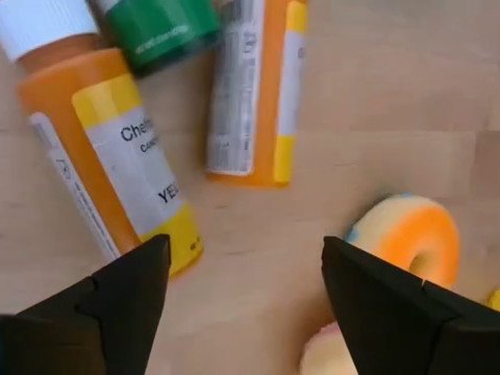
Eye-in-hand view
**Question:** Is the green bottle at (164, 29) closest to the left or right edge of the photo?
**Answer:** left

**Question:** To get the green bottle at (164, 29) out of the picture by the shortest sideways route, do I slide it left or right?
**Answer:** left

